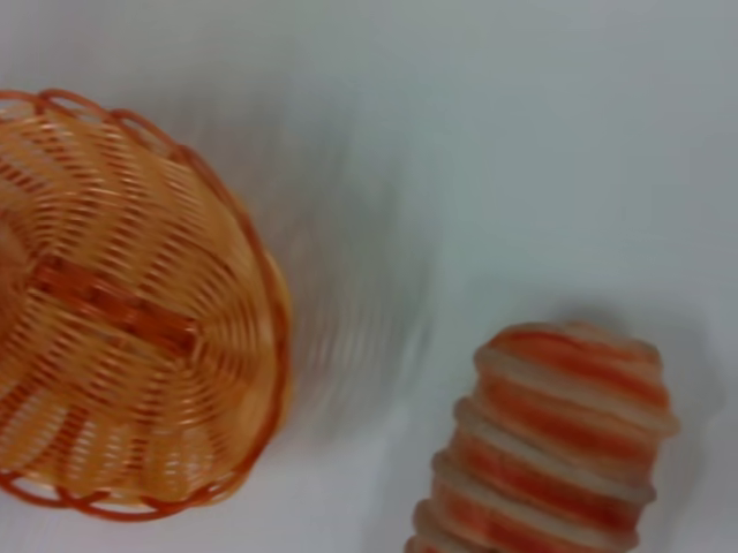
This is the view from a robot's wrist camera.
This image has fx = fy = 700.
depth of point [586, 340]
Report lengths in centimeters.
Around 20.5cm

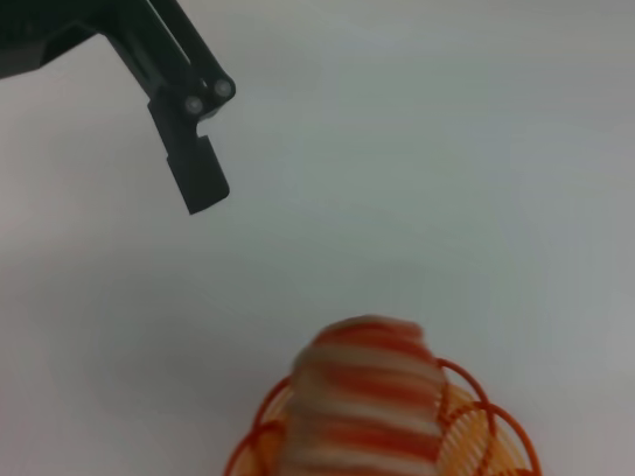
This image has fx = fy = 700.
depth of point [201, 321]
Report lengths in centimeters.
Around 33.7cm

